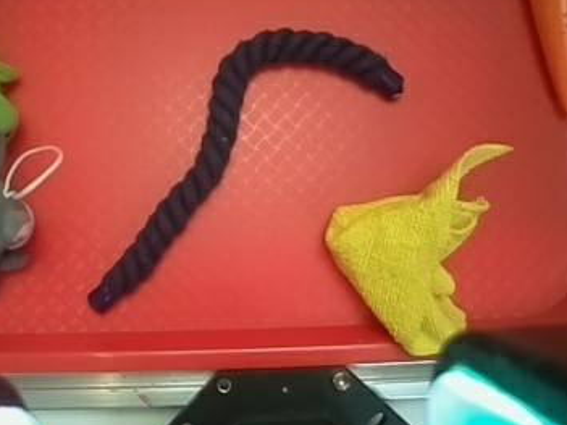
### Depth to pixel (31,298), please. Use cm. Number only.
27.2

### Kindly provide the distance between pixel (239,68) and pixel (495,105). Use cm. Number only.
14.3

### Estimate, in the real 3D scene, the distance from pixel (8,167) to pixel (31,298). Use cm. Number only.
7.2

### Depth of pixel (398,302) from the viewer, in cm? Number only.
27.1

### Would you say pixel (440,155) sits under 60 cm away from the camera? (Y/N)
Y

